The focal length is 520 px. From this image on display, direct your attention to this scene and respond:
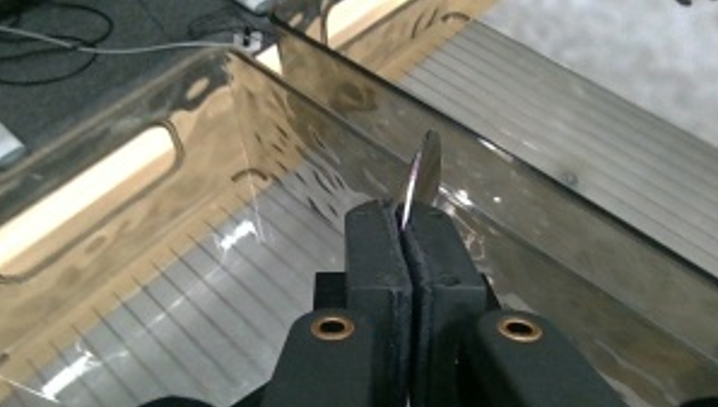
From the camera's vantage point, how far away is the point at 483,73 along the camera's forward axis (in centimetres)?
30.7

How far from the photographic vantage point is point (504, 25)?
12.77 inches

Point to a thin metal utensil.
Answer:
(422, 174)

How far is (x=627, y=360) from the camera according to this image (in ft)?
0.52

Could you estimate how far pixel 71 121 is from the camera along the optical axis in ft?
3.92

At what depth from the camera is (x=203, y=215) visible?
0.801 feet

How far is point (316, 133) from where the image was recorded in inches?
7.91

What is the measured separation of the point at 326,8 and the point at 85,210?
14.1cm

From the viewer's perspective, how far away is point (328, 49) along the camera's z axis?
20.6cm

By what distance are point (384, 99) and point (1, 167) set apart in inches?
47.86

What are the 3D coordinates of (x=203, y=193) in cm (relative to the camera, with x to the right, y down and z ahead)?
(-7.3, -0.4, 24.3)

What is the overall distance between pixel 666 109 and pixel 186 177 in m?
0.25

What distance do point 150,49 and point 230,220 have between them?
4.158ft

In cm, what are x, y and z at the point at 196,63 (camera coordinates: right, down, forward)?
(-6.3, -5.4, 20.1)

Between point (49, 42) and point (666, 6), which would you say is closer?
point (666, 6)

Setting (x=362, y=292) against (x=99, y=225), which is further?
(x=99, y=225)

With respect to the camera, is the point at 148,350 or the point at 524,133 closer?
the point at 148,350

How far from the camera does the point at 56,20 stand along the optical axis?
54.97 inches
